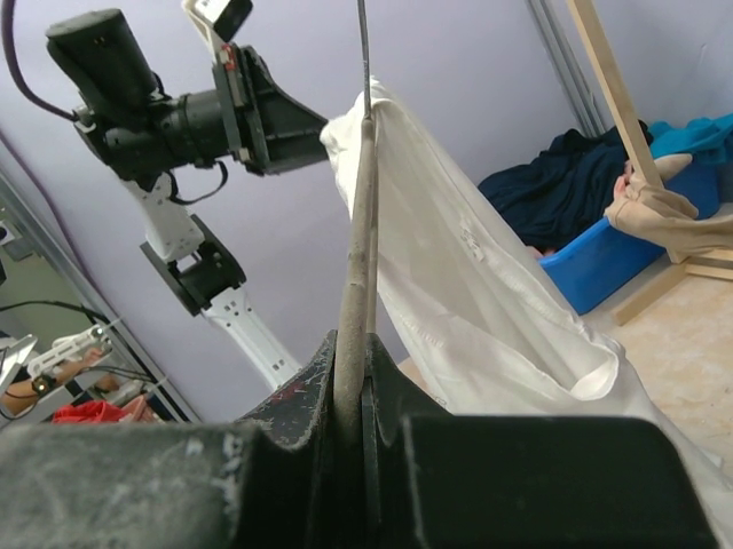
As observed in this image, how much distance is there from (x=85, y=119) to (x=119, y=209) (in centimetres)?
45.8

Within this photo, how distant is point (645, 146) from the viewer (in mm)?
594

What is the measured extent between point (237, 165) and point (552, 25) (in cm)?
68.6

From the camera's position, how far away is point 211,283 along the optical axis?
60.6cm

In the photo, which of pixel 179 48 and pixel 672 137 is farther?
pixel 179 48

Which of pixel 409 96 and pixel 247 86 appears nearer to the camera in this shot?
pixel 247 86

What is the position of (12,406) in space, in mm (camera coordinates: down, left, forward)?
(211, 580, 726)

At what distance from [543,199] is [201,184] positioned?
0.634m

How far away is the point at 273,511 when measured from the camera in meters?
0.034

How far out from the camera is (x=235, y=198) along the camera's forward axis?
82.7 cm

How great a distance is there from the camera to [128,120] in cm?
36.5

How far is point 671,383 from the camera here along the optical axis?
0.504 metres

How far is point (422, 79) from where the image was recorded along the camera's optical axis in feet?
2.867

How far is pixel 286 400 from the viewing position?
88mm

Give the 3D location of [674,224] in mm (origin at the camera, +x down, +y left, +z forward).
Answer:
(-71, -406, 585)

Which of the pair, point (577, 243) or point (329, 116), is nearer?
point (577, 243)

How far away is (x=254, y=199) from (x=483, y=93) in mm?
508
